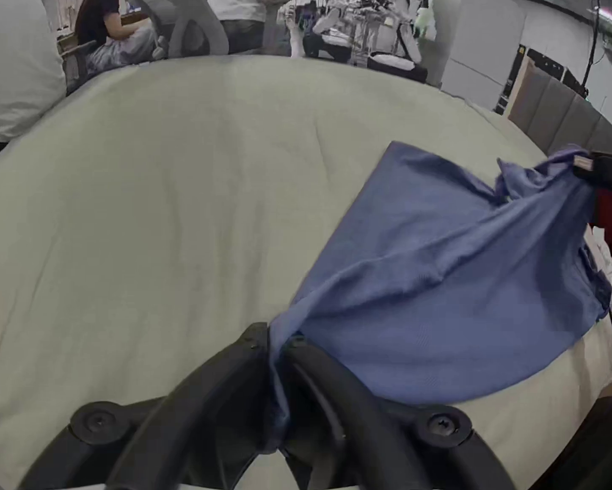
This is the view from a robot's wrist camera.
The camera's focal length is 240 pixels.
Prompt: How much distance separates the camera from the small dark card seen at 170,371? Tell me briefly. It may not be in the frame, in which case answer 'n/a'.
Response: n/a

Prompt: Check whether the distance from the camera to the blue short-sleeved shirt seen at 436,272 is below 9 cm. Return a boolean. It may not be in the frame, in which case answer 'n/a'.
Response: False

Prompt: What depth would a depth sensor at the camera report for the spot at pixel 212,137? Tell me briefly.
Response: Depth: 32.0 cm.

Prompt: Does this frame include the pale green bed cover? Return a boolean.
Response: True

Prompt: Find the distance between the spot at pixel 332,40 and the camera. Tell me briefly.
Response: It's roughly 249.9 cm from the lens.

